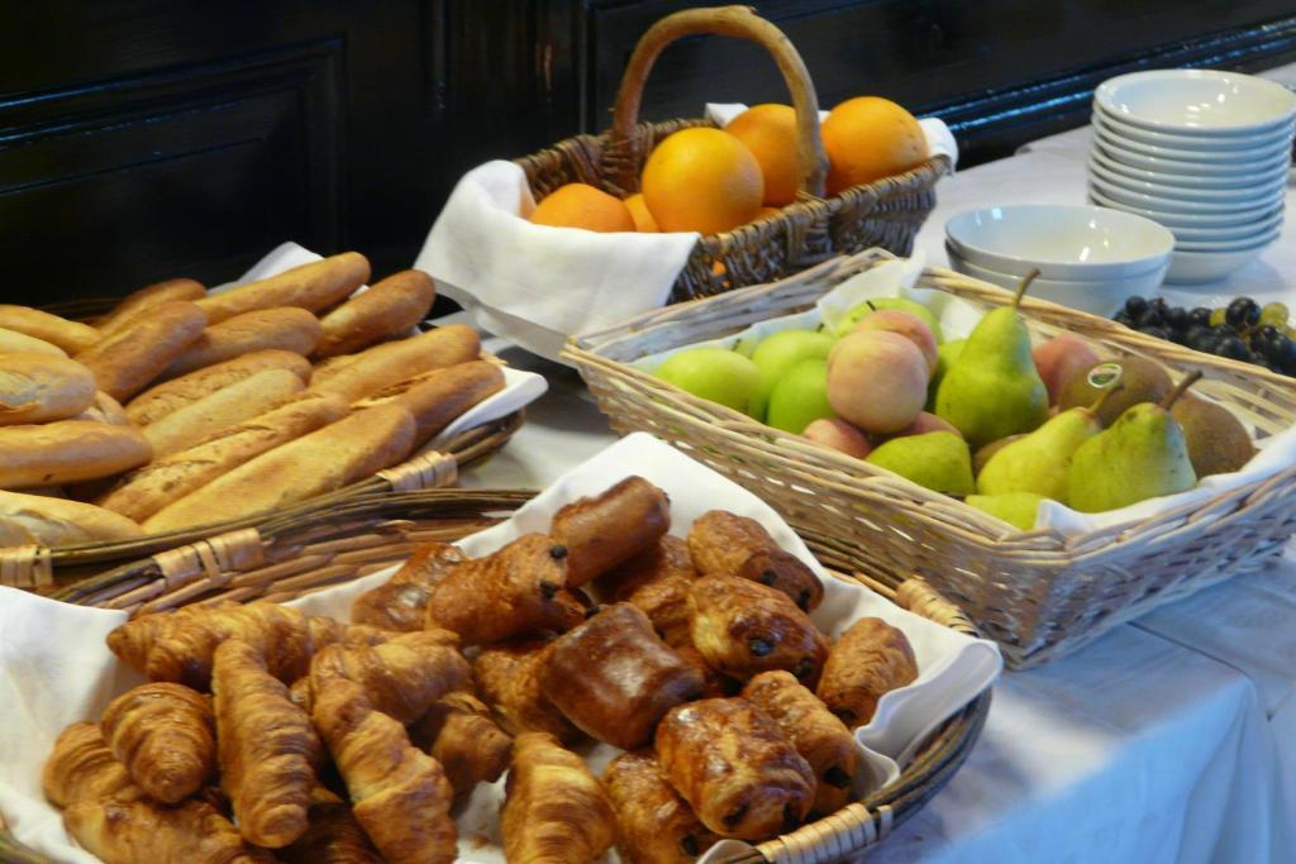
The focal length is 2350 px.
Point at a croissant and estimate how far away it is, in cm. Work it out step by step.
Pixel: (261, 748)
Endpoints: (234, 639), (284, 844)
Size in the image = √((284 − 234)² + (844 − 639)²) = 211 px
Real size ≈ 9.1 cm
Depth = focal length × real size / size in the image = 2350 × 9.1 / 211 = 101.4 cm
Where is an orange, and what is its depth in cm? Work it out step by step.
Pixel: (701, 181)
Endpoints: (641, 180), (763, 184)
Size in the image = √((763 − 641)² + (184 − 180)²) = 122 px
Real size ≈ 7.9 cm
Depth = focal length × real size / size in the image = 2350 × 7.9 / 122 = 152.2 cm
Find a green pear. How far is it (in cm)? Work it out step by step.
Pixel: (994, 380)
Endpoints: (978, 445), (1032, 271)
Size in the image = √((1032 − 978)² + (445 − 271)²) = 182 px
Real size ≈ 10.3 cm
Depth = focal length × real size / size in the image = 2350 × 10.3 / 182 = 133.0 cm
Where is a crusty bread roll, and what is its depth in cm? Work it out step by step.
Pixel: (298, 469)
Endpoints: (144, 529), (414, 423)
Size in the image = √((414 − 144)² + (529 − 423)²) = 290 px
Real size ≈ 15.8 cm
Depth = focal length × real size / size in the image = 2350 × 15.8 / 290 = 128.0 cm
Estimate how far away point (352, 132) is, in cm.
173.1
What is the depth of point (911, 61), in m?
2.22
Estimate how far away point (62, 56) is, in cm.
152.5
